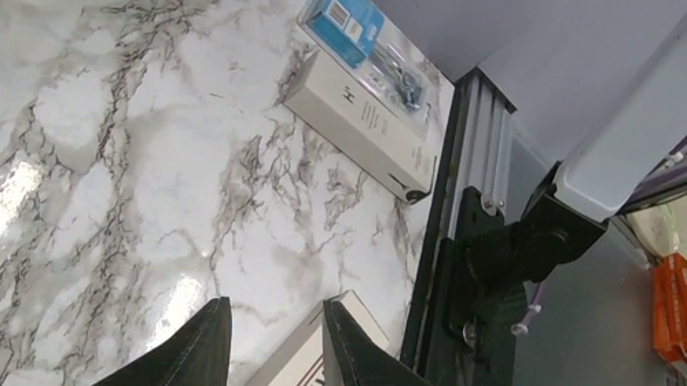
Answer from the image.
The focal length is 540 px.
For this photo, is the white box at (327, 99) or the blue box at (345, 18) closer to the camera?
Pretty sure it's the white box.

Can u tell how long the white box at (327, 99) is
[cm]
Best guess, 17 centimeters.

